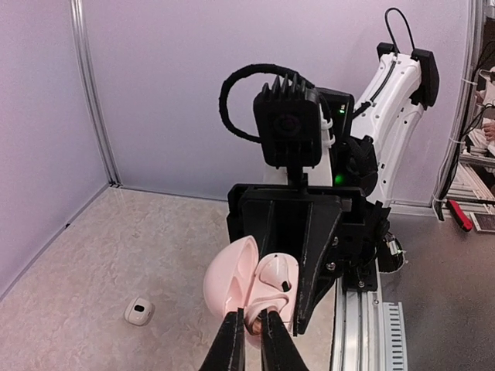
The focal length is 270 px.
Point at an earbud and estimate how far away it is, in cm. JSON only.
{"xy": [274, 274], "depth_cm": 11.9}
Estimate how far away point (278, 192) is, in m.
0.185
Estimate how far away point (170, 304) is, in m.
0.462
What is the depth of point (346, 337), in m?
0.385
